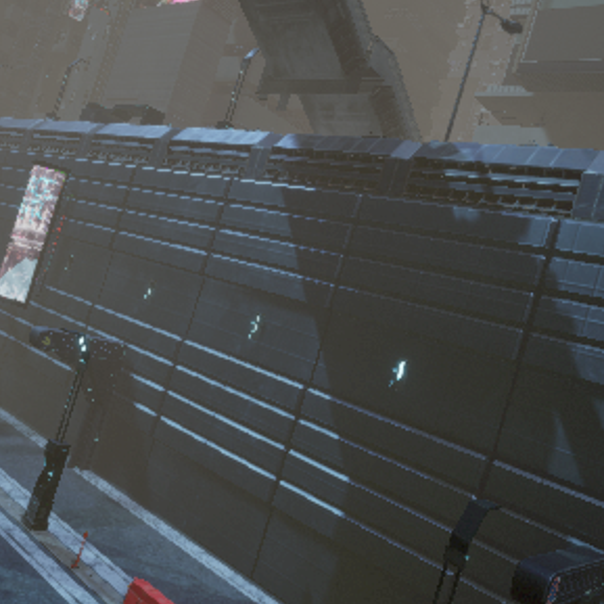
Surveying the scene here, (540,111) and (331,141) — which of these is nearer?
(331,141)

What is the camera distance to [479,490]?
1608cm

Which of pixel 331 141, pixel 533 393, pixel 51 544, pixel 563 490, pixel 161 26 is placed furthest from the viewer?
pixel 161 26

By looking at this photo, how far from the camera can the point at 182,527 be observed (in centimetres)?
2204

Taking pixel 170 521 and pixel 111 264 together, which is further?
pixel 111 264

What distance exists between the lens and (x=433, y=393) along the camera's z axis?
17370 millimetres

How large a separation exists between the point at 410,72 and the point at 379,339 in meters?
49.6

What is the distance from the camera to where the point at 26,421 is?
29371 mm

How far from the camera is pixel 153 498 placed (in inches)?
914

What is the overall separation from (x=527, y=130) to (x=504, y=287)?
25142 millimetres

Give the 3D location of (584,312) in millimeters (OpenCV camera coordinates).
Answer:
(6455, 241, 15201)

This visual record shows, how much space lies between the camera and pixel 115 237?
2768 cm

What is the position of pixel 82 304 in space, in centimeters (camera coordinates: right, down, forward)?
(-919, 9, 2817)

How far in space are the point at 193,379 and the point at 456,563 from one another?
13.4m

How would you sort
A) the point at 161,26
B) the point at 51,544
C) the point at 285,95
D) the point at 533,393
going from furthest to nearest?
the point at 161,26
the point at 285,95
the point at 51,544
the point at 533,393

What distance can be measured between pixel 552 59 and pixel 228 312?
80.3 feet

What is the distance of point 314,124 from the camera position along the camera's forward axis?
101ft

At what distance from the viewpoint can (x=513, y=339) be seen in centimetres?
1612

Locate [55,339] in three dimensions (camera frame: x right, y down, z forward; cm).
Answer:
(-856, 131, 2338)

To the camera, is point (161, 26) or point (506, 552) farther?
point (161, 26)

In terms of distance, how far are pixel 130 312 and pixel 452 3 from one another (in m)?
53.1

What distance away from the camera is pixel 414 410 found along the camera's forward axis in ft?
57.8

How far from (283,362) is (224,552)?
20.0 ft
